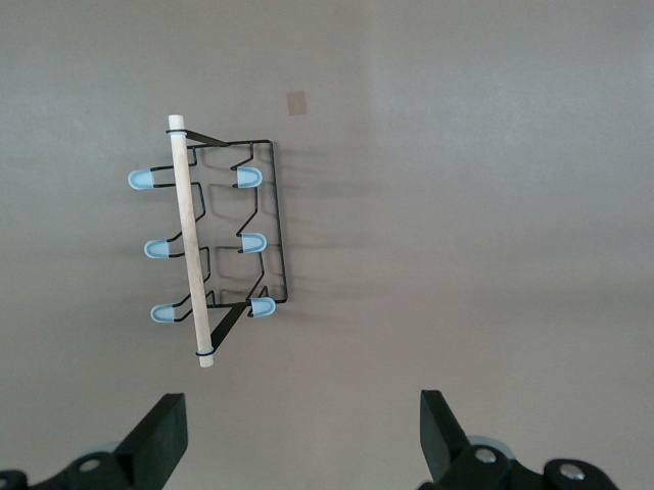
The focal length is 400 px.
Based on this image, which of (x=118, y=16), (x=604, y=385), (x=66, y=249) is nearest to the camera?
(x=118, y=16)

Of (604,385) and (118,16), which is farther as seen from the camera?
(604,385)

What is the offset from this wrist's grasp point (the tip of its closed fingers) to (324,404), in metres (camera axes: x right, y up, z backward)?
(0.002, -0.177, -0.443)

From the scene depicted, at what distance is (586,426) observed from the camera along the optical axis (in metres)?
0.613

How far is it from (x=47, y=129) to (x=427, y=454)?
0.618 metres

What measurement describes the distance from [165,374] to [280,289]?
8.81 inches

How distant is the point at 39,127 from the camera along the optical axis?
53.0 centimetres

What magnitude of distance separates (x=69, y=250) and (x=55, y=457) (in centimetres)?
34.3

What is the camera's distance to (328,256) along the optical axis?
0.564 meters

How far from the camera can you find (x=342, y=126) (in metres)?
0.531

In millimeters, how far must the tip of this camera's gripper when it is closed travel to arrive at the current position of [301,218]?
405

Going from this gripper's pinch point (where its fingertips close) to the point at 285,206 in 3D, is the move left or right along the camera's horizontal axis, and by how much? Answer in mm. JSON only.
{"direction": "left", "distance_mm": 51}

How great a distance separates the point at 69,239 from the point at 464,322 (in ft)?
1.908

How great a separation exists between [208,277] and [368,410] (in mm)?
316

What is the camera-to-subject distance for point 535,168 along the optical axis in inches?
21.33

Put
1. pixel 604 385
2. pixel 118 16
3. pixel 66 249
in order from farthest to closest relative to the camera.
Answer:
pixel 604 385 > pixel 66 249 > pixel 118 16

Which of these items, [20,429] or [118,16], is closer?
[118,16]

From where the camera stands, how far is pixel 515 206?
551 millimetres

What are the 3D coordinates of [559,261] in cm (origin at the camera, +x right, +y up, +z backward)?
(33.0, -1.8, -56.6)

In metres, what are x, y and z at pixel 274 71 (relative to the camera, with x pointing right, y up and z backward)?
(-0.073, 0.233, -0.518)

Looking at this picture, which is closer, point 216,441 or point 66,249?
point 66,249

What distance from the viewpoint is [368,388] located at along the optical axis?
60.2 cm

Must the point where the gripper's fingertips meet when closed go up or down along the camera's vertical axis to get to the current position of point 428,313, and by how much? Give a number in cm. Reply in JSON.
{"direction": "down", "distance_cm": 3.2}

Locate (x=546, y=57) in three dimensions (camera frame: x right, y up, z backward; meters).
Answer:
(0.284, 0.252, -0.515)

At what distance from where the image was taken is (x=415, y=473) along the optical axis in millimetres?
630

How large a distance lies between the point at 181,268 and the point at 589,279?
23.24 inches

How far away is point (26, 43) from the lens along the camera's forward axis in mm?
510
